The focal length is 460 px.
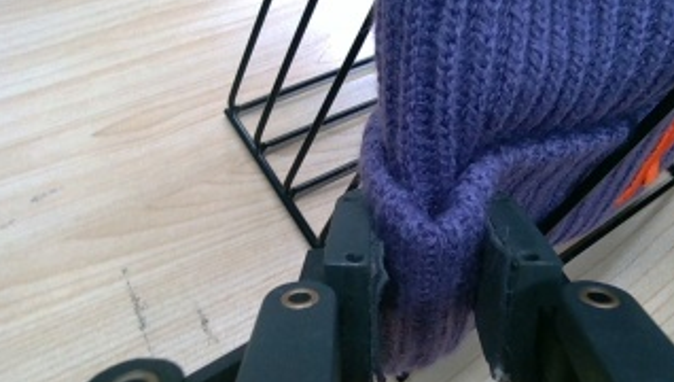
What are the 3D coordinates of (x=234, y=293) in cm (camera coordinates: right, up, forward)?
(-4.2, -4.2, 19.2)

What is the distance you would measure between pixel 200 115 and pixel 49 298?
0.357ft

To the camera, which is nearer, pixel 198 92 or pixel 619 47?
pixel 619 47

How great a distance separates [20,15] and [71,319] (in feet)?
0.677

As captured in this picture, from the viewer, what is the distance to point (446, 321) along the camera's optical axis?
0.092 metres

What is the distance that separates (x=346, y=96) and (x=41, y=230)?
0.519 feet

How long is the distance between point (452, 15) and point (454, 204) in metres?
0.033

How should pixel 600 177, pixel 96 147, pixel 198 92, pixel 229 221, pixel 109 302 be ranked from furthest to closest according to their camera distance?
pixel 198 92, pixel 96 147, pixel 229 221, pixel 109 302, pixel 600 177

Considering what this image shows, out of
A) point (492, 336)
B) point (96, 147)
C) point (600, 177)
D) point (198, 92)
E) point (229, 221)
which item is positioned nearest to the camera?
point (492, 336)

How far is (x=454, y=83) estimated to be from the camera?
0.078 metres

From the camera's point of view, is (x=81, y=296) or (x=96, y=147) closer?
(x=81, y=296)

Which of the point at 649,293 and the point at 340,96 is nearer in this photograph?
the point at 649,293

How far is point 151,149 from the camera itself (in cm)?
23.5

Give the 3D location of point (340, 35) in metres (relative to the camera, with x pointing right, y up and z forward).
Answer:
(0.003, 0.098, 0.293)

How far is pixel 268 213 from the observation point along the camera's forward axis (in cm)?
21.5

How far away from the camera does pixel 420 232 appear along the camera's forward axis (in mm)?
82

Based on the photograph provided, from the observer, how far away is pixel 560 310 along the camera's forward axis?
65mm

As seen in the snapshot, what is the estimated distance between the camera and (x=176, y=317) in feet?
0.611

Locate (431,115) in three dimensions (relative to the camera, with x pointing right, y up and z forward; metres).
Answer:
(0.017, 0.013, 0.082)

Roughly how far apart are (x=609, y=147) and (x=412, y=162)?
4.4 centimetres

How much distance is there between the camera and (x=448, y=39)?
75 mm

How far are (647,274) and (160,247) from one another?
0.219 meters

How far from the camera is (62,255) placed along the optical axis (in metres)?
0.201
